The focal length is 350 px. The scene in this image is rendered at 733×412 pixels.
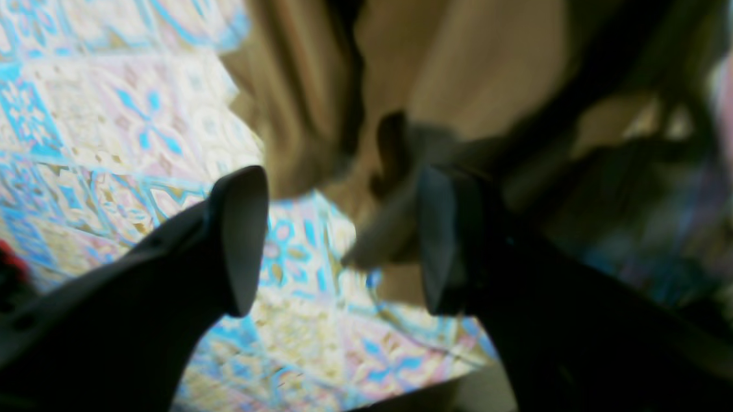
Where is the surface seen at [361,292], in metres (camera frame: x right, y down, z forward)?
(-0.004, 0.062, 0.250)

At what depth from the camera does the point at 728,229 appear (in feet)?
0.47

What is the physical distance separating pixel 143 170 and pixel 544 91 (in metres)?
0.30

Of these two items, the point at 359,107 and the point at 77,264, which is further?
the point at 77,264

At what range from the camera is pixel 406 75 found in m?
0.15

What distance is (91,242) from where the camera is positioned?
0.40 meters

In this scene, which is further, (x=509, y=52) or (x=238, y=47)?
(x=238, y=47)

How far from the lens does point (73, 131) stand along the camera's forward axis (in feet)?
1.01

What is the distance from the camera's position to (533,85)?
13.9 cm

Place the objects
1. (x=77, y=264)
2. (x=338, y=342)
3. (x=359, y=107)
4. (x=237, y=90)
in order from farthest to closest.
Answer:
(x=77, y=264)
(x=338, y=342)
(x=237, y=90)
(x=359, y=107)

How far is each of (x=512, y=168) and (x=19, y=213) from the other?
61.7cm

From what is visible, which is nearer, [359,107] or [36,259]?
[359,107]

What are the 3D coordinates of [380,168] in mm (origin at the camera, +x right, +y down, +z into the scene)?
(7, -18, 172)

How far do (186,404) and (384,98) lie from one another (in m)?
0.57

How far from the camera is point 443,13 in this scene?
0.14 metres

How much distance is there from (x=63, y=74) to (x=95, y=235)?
19.3 cm

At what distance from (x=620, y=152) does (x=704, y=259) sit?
6.0cm

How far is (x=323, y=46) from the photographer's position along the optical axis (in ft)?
0.52

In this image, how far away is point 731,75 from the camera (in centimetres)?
12.2

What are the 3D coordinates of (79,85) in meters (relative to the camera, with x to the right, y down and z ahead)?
(-0.228, -0.096, 0.271)

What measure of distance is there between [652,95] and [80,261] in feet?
1.91

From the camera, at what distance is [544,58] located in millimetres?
134

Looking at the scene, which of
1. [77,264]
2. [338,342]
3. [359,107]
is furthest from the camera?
[77,264]
